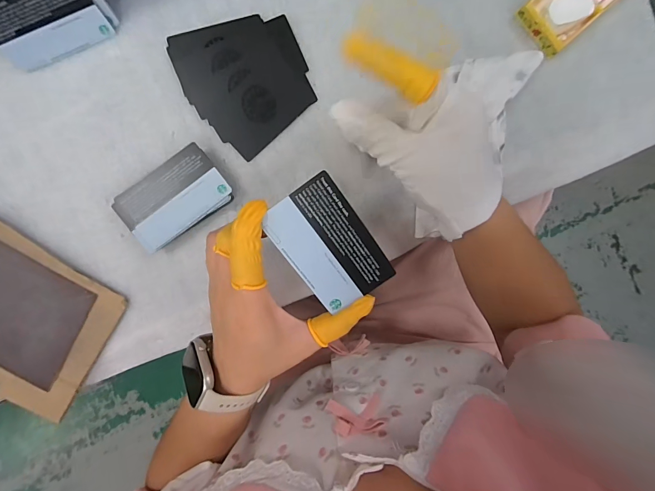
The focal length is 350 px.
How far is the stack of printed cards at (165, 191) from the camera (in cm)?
30.7
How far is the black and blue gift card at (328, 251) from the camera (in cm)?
22.6
